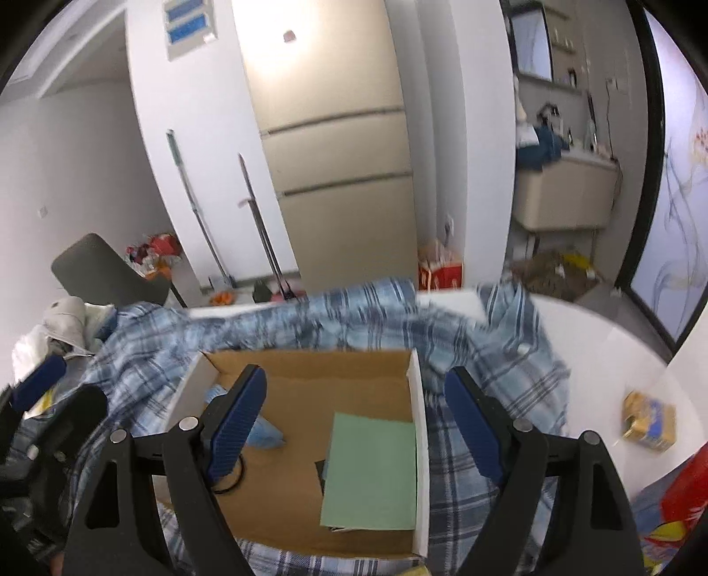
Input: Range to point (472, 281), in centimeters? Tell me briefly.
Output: Maybe 134 centimetres.
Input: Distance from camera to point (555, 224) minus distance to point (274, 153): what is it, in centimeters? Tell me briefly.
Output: By about 24 centimetres.
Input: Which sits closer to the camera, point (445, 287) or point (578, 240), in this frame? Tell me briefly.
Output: Point (445, 287), I think.
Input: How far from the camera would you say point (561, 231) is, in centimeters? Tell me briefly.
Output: Roughly 154 centimetres.
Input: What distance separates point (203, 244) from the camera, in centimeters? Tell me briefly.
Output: 161 centimetres or so.
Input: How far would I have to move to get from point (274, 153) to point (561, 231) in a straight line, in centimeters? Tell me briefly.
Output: ~195 centimetres
